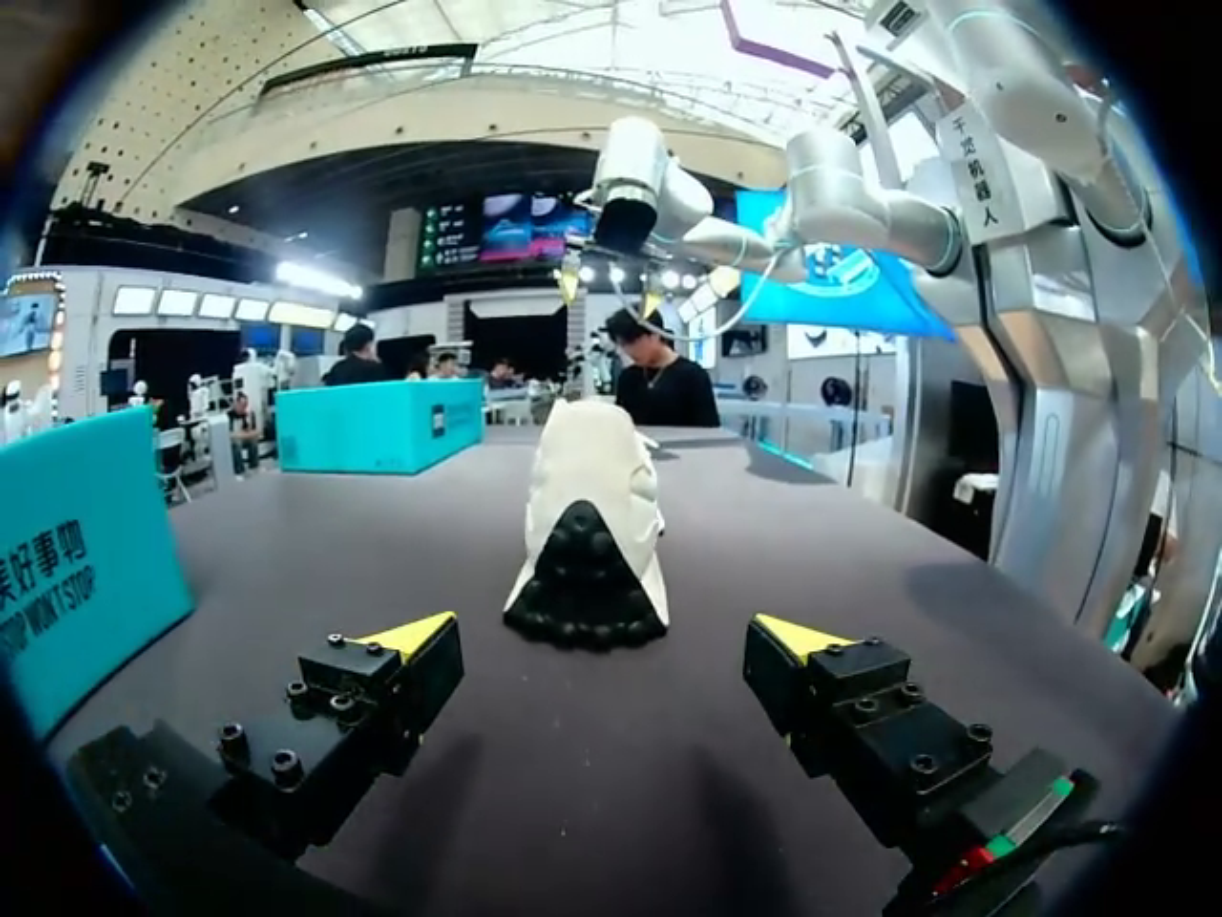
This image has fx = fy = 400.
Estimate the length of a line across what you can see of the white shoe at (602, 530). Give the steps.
True size ~ 12.3 cm
Opposite edges: (580, 644), (627, 410)
Size in pixels = sqrt((627 - 580)**2 + (644 - 410)**2) = 239 px
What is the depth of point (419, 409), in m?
0.559
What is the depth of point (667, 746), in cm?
13.1
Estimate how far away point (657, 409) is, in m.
1.565
